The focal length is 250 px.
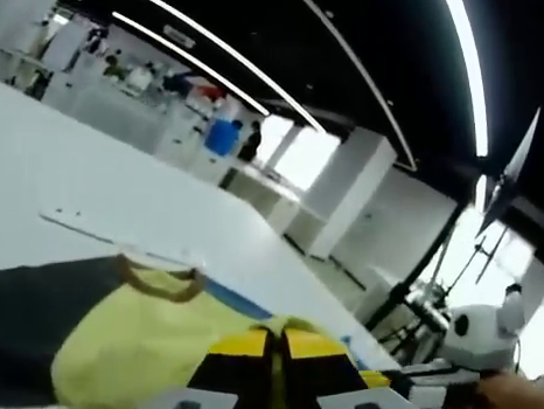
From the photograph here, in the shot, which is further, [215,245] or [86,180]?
[215,245]

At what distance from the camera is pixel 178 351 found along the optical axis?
20.5cm

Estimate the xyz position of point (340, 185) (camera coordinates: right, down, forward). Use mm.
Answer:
(1208, -353, 4289)

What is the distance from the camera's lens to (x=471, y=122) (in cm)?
220.4

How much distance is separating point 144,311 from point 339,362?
9.32 inches

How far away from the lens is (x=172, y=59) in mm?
5109

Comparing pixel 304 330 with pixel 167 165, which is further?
pixel 167 165

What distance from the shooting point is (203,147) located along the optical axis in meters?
2.235

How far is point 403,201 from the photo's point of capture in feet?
14.684

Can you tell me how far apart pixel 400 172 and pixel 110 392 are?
5.515 m

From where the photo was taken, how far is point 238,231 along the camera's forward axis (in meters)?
0.699

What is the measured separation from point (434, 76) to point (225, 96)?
502.0cm

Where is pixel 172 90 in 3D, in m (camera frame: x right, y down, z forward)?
(-2.423, -2.818, 5.268)

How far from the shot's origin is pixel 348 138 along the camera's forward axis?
4.604 metres

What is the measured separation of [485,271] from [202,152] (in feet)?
7.929

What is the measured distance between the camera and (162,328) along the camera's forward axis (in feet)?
0.741

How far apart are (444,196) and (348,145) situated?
2166 millimetres

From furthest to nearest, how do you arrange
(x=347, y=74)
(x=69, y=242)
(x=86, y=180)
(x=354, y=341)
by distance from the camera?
(x=347, y=74) > (x=354, y=341) > (x=86, y=180) > (x=69, y=242)

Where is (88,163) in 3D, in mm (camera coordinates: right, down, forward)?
(-420, -104, 448)

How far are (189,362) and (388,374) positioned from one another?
7.68 inches

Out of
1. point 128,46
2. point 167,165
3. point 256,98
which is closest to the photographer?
point 167,165

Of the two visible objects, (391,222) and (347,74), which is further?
(391,222)

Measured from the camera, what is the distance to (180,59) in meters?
5.202
